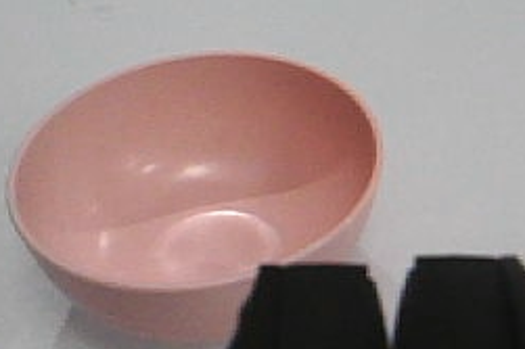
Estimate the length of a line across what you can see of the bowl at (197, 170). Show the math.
Actual size ≈ 13.1 cm
Edges: (54, 281), (341, 86)
Size in the image = √((341 − 54)² + (281 − 86)²) = 347 px
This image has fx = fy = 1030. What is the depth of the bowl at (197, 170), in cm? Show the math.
Depth = focal length × actual size / size in the image = 1030 × 13.1 / 347 = 38.9 cm
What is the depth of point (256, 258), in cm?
39.9
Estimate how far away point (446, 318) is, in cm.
10.9
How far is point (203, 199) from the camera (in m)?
0.42
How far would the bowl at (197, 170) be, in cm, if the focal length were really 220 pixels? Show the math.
Depth = focal length × actual size / size in the image = 220 × 13.1 / 347 = 8.3 cm
